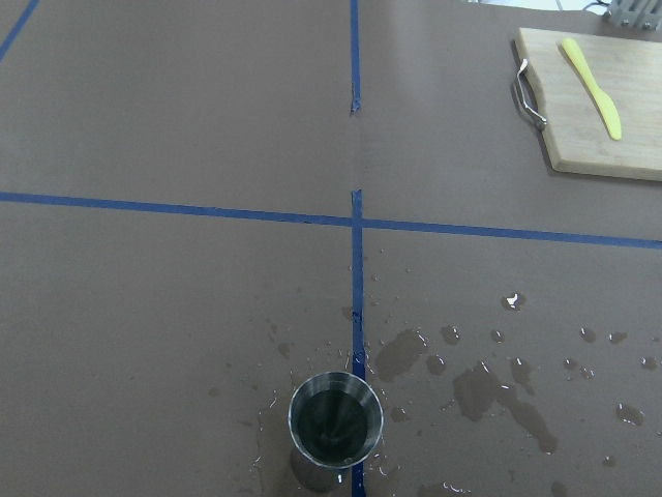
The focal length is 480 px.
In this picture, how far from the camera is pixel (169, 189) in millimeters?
It's roughly 455 millimetres from the lens.
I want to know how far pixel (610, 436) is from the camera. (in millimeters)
The depth is 364 millimetres.
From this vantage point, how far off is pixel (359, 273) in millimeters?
The camera is 423 millimetres from pixel (359, 273).
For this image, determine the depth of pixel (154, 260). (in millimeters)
Roughly 413 millimetres from the viewpoint.
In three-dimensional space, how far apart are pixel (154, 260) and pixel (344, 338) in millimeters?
That's roughly 176 millimetres.
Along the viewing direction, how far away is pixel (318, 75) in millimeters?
The camera is 565 millimetres from pixel (318, 75).
